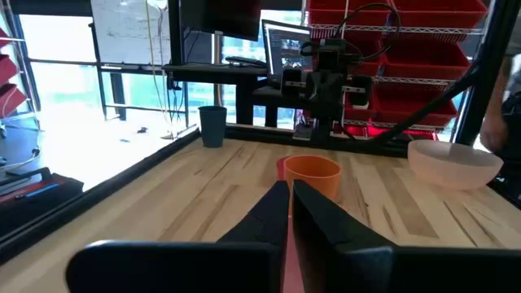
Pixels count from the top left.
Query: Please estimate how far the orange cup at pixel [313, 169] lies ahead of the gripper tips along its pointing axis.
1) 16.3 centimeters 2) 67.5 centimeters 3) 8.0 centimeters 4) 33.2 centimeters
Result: 4)
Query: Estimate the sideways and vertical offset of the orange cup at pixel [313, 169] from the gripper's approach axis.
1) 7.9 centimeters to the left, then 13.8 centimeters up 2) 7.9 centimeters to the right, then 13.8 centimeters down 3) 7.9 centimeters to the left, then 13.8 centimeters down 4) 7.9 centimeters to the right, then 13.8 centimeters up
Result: 2)
